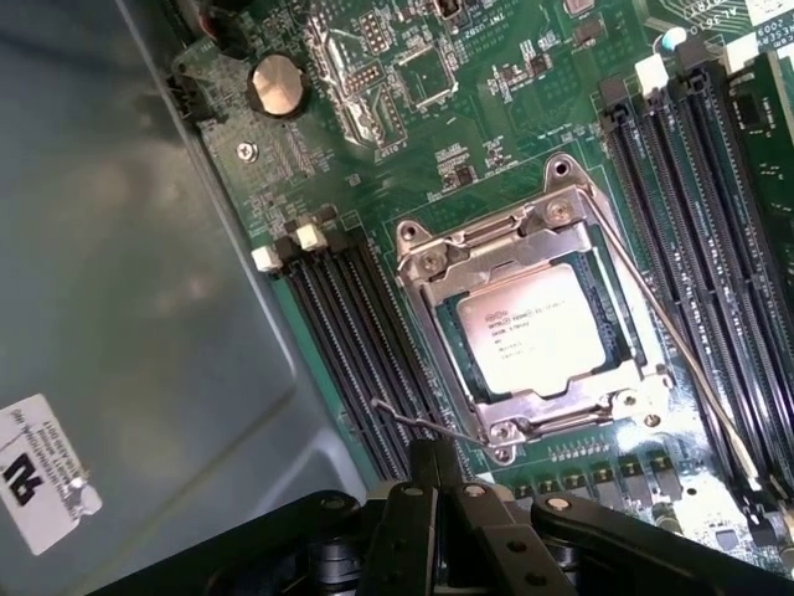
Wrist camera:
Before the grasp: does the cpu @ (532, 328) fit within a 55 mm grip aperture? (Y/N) Y.
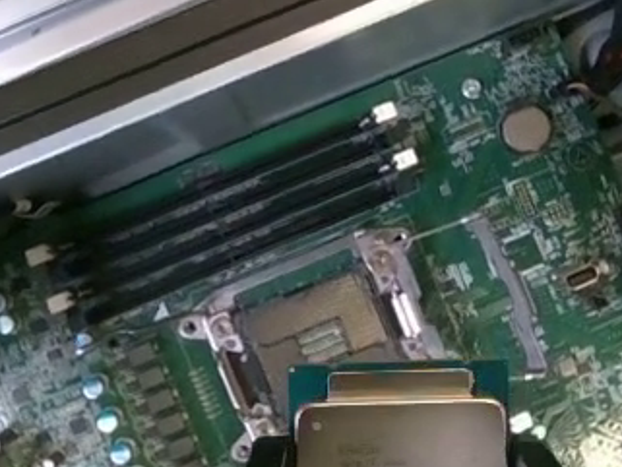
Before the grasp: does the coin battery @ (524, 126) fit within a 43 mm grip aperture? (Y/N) Y.
